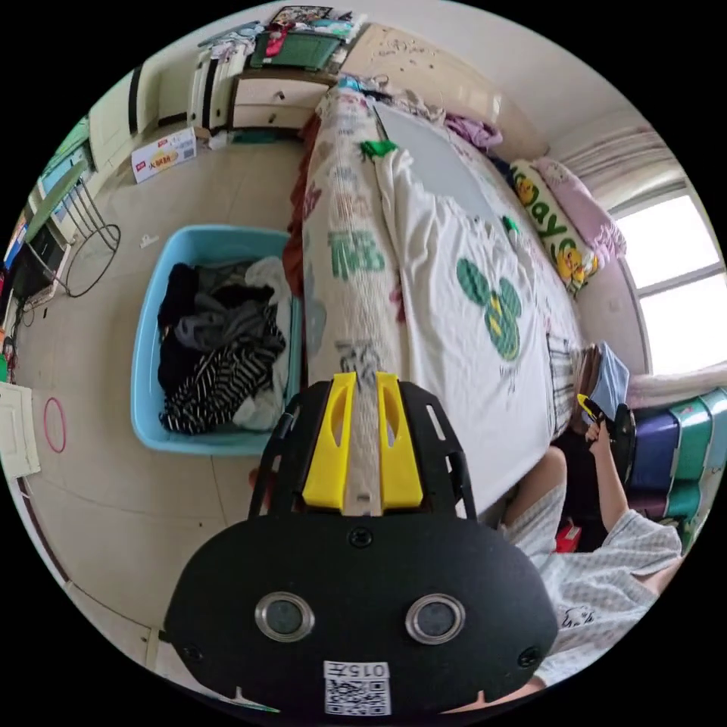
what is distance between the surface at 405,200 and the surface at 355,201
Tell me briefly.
A string stretched from the surface at 405,200 to the surface at 355,201 would measure 11.1 cm.
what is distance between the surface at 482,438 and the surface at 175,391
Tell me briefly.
A string stretched from the surface at 482,438 to the surface at 175,391 would measure 68.4 cm.
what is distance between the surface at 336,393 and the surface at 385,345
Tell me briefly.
A string stretched from the surface at 336,393 to the surface at 385,345 would measure 20.4 cm.
